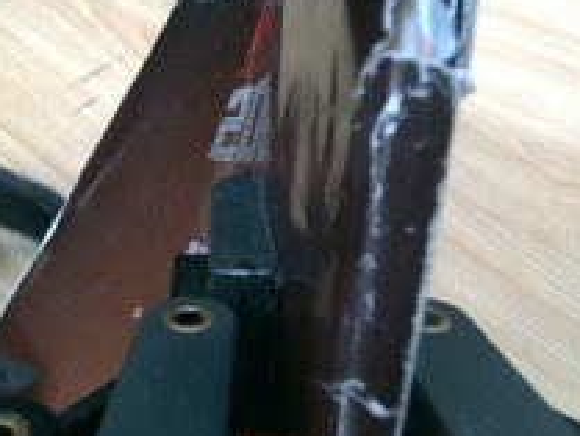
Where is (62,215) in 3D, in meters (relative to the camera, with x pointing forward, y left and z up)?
(0.240, 0.094, 0.001)

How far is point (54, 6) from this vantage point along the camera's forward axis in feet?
1.24

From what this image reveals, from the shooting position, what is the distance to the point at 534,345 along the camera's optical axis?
225mm

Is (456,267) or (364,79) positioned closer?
(364,79)

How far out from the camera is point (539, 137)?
28.7 centimetres

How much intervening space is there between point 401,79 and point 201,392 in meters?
0.04

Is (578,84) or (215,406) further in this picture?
(578,84)

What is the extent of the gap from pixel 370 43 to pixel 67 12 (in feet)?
1.24

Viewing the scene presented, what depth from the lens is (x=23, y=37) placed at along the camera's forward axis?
35.9 cm

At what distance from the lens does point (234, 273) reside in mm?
83

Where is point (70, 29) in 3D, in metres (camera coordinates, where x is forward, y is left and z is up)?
(0.361, 0.138, 0.119)

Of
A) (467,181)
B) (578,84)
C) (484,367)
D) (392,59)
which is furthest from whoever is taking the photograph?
(578,84)

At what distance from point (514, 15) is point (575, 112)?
0.08m

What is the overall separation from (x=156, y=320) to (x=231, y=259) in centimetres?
1.7

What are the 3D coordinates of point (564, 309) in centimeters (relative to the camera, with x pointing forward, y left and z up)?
(23.3, -9.8, -3.3)

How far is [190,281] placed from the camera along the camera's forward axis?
92 mm

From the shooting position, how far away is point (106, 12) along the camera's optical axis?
370 millimetres

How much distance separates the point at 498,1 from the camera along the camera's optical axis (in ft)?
1.17

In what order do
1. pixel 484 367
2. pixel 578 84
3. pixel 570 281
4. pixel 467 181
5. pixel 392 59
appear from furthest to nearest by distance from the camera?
pixel 578 84, pixel 467 181, pixel 570 281, pixel 484 367, pixel 392 59

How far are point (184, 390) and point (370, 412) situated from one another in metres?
0.02

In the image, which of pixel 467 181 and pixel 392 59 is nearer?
pixel 392 59

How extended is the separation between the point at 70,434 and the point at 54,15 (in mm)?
370

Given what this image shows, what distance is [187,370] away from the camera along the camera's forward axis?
0.06 metres
